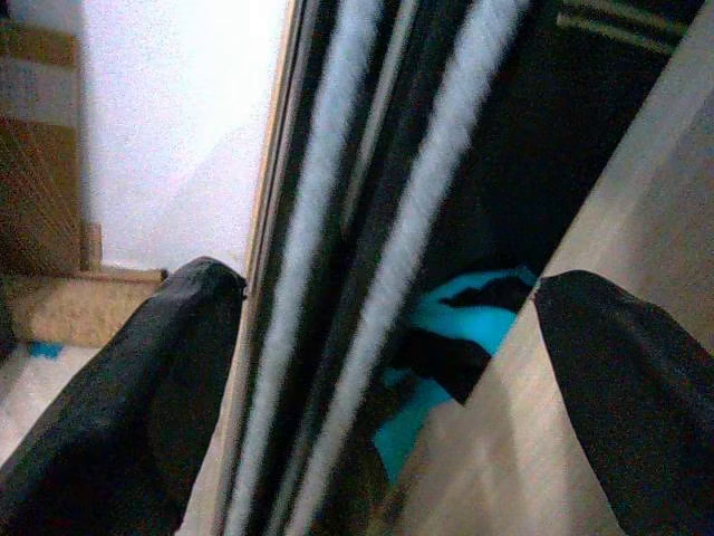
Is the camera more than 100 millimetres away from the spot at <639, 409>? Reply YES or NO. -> NO
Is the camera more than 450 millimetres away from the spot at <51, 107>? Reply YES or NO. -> YES
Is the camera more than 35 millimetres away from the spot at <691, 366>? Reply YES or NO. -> YES
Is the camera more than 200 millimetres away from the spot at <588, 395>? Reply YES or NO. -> NO
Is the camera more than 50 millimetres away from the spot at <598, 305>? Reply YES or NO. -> YES
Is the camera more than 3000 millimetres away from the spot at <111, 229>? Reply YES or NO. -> NO
